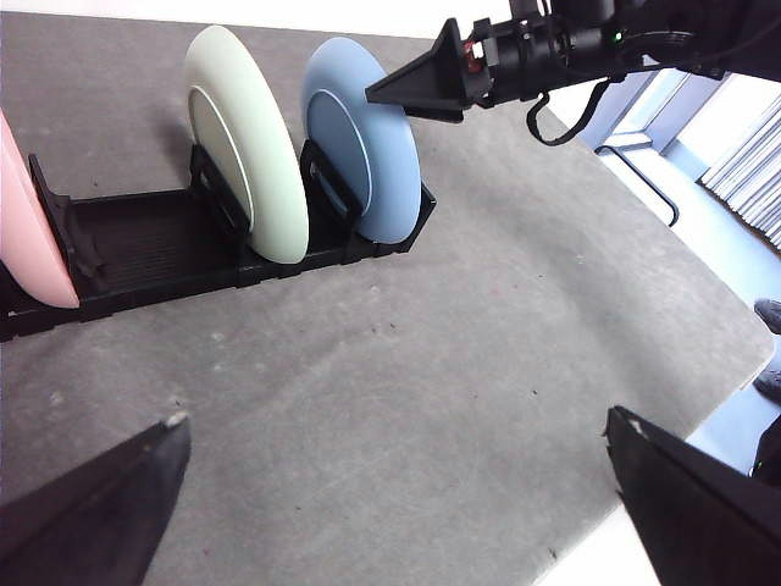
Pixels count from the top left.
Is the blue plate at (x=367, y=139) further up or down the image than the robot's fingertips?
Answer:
Up.
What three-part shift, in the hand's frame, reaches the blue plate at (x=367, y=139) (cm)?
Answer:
Left by 2.8 cm / up by 2.9 cm / forward by 37.5 cm.
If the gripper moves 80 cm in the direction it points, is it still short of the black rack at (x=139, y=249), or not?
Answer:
Nope.
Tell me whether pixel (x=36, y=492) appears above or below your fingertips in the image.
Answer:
Below.
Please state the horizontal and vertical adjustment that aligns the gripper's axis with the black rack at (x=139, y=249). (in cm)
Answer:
Left by 23.0 cm / down by 6.4 cm.
